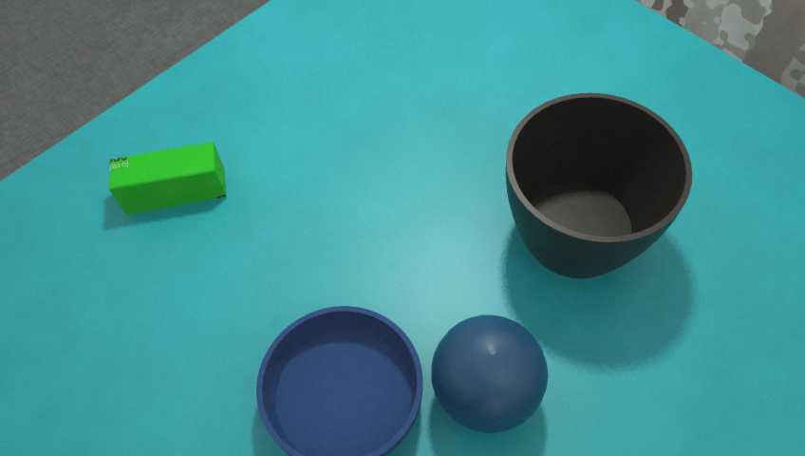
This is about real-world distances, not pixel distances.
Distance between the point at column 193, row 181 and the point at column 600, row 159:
24 centimetres
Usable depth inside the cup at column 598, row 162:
6 centimetres
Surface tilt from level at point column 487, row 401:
49 deg
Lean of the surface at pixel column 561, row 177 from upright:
20 deg
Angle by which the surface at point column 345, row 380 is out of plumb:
90 deg
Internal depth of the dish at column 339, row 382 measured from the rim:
2 centimetres
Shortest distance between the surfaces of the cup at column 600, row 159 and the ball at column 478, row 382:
4 centimetres
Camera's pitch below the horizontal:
59 deg
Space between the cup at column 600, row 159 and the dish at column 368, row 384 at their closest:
8 centimetres
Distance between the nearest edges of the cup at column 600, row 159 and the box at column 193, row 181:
17 centimetres
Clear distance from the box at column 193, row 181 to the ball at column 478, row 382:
17 centimetres
